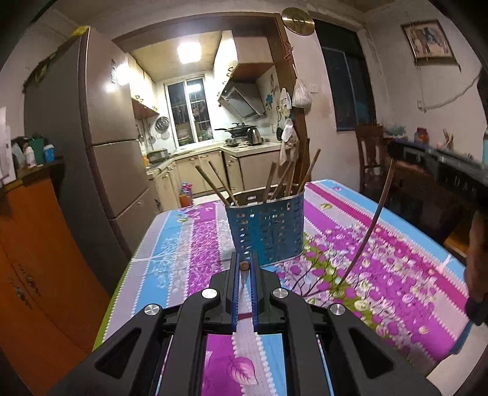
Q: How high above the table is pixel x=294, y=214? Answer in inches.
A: It's 4in up.
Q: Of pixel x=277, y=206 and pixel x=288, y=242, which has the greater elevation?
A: Pixel x=277, y=206 is higher.
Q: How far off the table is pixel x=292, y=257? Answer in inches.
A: It's 0in up.
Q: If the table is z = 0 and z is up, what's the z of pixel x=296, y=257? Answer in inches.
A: It's 0in up.
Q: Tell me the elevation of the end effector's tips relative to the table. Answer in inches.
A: I'd estimate 7in.
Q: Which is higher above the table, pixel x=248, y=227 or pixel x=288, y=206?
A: It's pixel x=288, y=206.
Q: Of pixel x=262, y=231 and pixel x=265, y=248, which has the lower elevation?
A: Pixel x=265, y=248 is lower.
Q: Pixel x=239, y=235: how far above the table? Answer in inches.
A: It's 3in up.
